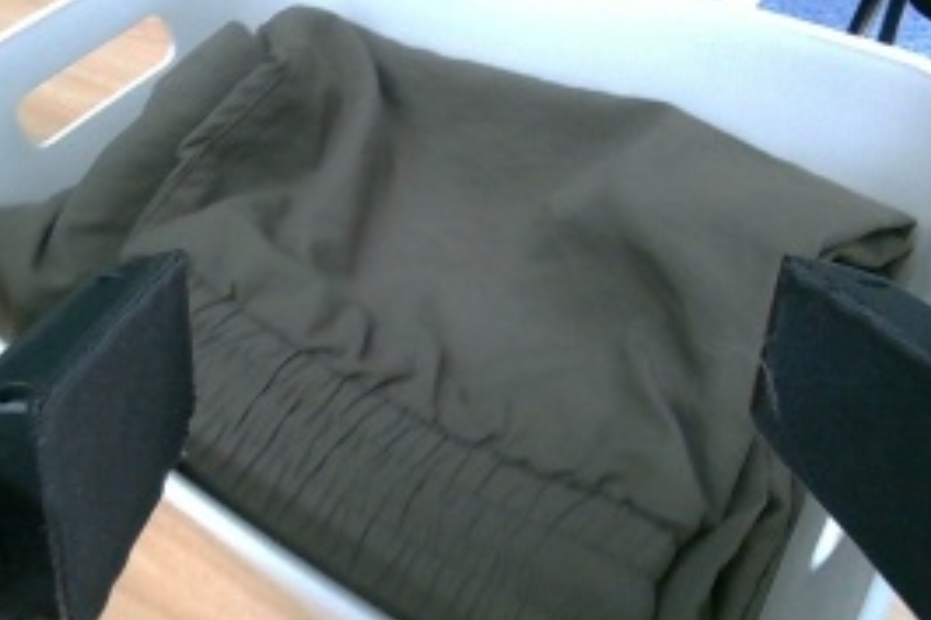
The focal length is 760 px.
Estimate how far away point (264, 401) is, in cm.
21.7
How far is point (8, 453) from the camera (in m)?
0.06
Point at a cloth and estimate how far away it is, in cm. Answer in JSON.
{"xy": [484, 239], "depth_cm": 27.2}
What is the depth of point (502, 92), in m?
0.28
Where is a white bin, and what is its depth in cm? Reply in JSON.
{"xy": [848, 106], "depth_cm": 21.8}
